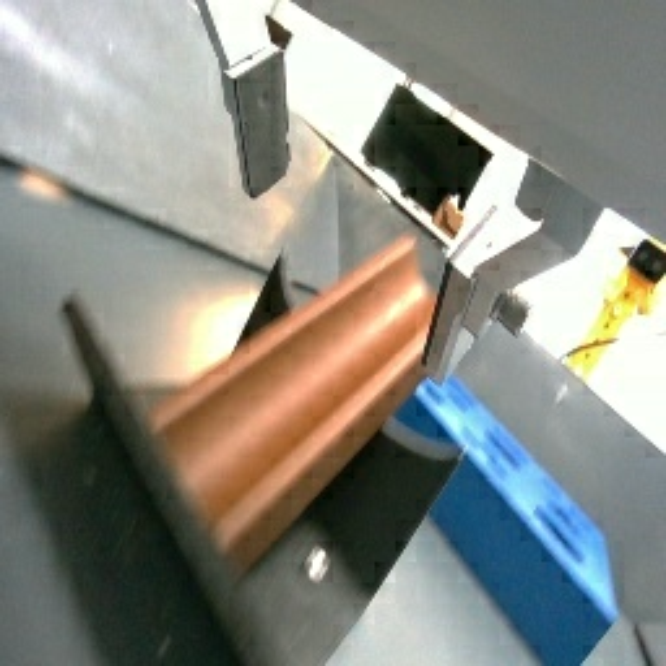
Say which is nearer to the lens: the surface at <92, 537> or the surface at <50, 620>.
surface at <50, 620>

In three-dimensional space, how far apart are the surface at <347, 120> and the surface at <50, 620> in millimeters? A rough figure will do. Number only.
2256

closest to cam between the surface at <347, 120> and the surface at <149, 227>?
surface at <149, 227>

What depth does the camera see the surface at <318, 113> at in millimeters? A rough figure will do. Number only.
2246

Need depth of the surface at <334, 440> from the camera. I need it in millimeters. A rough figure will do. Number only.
147

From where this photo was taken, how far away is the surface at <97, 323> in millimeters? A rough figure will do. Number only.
210

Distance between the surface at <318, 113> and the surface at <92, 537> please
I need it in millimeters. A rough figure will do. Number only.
2325

